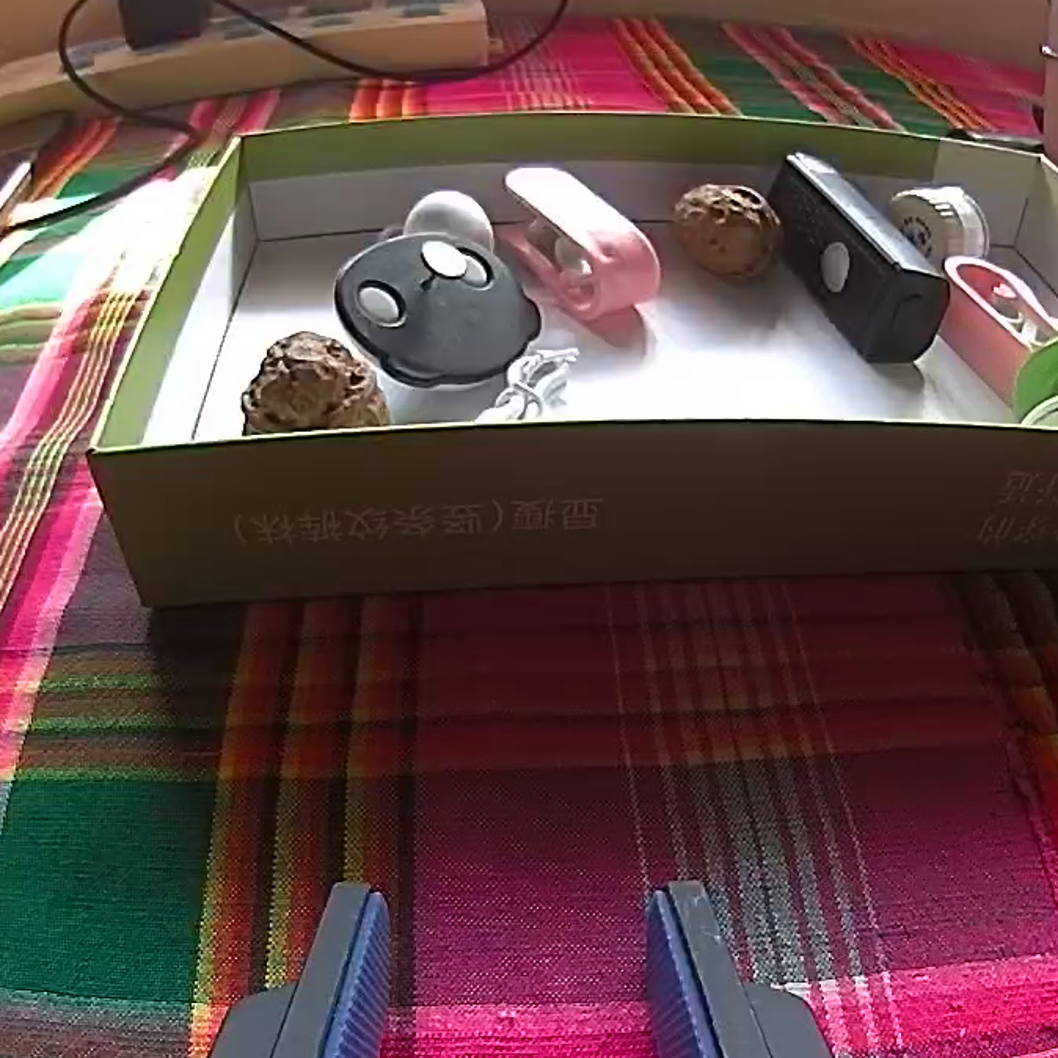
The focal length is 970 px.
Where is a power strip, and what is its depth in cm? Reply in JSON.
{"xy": [423, 30], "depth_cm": 36.2}
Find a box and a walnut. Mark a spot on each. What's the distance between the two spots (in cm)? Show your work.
Box: pixel (719, 440), depth: about 14.2 cm
Walnut: pixel (310, 383), depth: about 16.1 cm
Gap in the image plane: about 6.8 cm
Depth gap = 16.1 - 14.2 = 1.9 cm
Straight-line distance = sqrt(gap in the image plane^2 + depth gap^2) = sqrt(6.8^2 + 1.9^2) = 7.1 cm
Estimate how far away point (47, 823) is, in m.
0.14
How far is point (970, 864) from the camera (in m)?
0.13
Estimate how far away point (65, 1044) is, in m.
0.12
